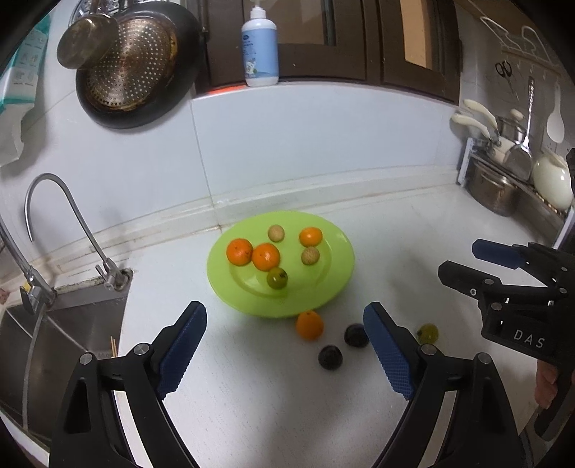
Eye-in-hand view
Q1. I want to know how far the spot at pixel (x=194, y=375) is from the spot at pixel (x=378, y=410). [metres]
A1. 0.203 m

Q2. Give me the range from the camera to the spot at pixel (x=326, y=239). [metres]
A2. 0.346 m

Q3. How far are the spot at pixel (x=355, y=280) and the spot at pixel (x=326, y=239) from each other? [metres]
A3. 0.083 m

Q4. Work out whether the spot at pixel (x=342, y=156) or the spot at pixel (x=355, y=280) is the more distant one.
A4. The spot at pixel (x=342, y=156)

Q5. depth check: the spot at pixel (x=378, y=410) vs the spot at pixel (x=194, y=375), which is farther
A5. The spot at pixel (x=194, y=375)

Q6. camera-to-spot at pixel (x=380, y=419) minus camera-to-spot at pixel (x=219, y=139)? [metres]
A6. -0.172 m

